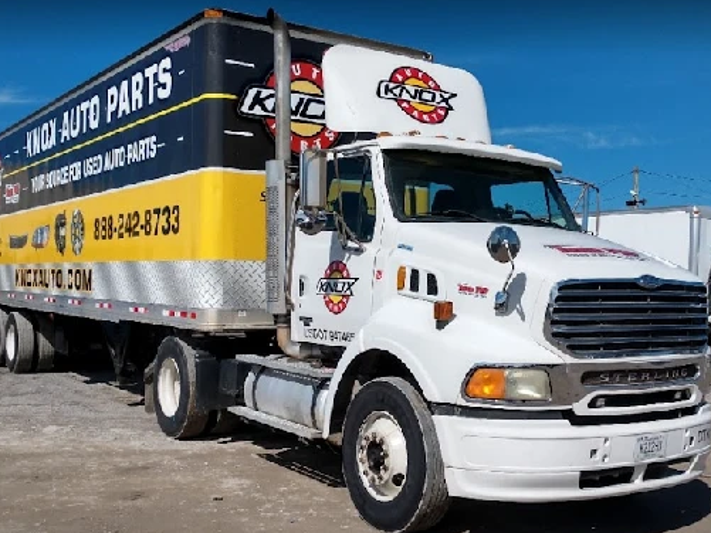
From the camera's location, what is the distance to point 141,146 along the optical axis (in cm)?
921

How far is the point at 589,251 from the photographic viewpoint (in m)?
5.76

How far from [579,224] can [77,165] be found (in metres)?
6.44

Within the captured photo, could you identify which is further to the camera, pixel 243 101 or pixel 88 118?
pixel 88 118

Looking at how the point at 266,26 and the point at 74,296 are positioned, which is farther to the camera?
the point at 74,296

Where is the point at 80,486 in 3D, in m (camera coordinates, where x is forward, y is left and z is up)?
(6.98, 2.09, -1.68)

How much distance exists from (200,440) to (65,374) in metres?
6.10

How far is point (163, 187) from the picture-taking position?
8706 mm

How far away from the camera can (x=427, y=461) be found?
17.3 feet

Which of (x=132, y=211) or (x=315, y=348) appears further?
(x=132, y=211)

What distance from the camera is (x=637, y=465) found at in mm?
5214

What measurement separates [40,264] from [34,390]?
1728mm

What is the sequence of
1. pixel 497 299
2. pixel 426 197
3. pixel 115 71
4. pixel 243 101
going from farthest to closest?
pixel 115 71 → pixel 243 101 → pixel 426 197 → pixel 497 299

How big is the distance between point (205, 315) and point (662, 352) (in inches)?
160

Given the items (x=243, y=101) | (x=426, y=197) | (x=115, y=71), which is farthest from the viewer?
(x=115, y=71)

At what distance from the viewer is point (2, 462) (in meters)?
7.84

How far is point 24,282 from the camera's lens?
43.6 ft

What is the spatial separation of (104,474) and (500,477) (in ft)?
12.3

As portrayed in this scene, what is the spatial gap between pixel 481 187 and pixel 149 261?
12.5ft

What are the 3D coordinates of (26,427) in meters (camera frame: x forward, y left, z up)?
(9.62, 3.43, -1.68)

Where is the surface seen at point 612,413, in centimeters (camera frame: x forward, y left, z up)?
(519, -149, -85)

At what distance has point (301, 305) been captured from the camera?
726cm

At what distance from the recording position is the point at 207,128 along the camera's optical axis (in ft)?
26.1
